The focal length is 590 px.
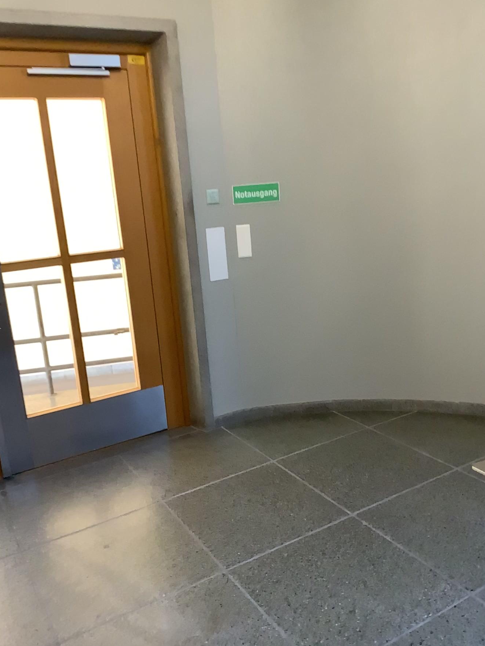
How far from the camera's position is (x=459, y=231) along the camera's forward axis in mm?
3574

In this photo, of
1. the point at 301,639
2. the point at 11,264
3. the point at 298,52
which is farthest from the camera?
the point at 298,52

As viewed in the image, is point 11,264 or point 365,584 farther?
point 11,264

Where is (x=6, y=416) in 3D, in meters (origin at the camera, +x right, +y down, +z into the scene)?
(-1.33, 0.53, 3.32)

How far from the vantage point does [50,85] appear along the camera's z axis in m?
3.17

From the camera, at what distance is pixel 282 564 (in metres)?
2.44

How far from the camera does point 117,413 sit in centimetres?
370

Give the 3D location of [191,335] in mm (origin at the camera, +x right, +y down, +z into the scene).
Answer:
(-326, 84, 3758)

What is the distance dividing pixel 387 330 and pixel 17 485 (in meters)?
2.44

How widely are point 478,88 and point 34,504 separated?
11.0ft

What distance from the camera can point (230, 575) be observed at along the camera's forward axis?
239 centimetres

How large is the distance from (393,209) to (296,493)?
184 centimetres

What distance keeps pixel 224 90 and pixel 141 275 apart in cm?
123

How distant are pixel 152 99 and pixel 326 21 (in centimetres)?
113

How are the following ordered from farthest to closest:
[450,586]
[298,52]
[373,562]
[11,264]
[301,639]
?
[298,52] > [11,264] > [373,562] > [450,586] > [301,639]

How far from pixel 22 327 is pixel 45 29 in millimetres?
2111

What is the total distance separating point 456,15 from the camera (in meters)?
3.31

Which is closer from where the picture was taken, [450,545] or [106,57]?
[450,545]

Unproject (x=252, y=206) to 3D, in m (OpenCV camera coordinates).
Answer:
(0.06, -0.74, 3.71)

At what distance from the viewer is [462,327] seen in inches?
146

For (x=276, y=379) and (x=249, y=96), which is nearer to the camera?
(x=249, y=96)

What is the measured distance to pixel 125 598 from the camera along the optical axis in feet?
7.62

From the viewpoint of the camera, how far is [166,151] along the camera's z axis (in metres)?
3.45
